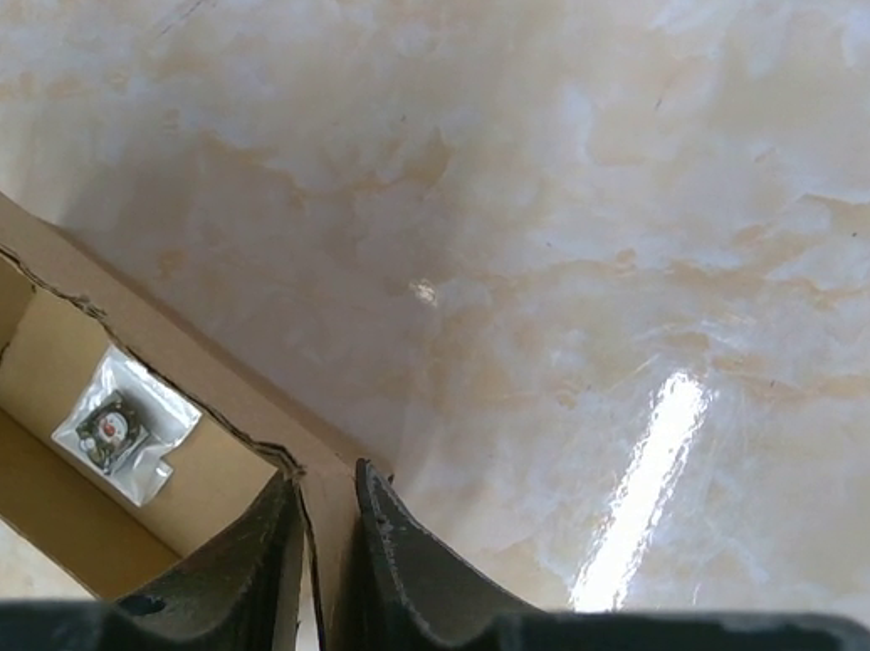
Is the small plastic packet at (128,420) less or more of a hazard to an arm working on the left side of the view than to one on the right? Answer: More
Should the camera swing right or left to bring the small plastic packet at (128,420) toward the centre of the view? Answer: Left
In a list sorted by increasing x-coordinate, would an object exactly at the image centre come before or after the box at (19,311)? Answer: After
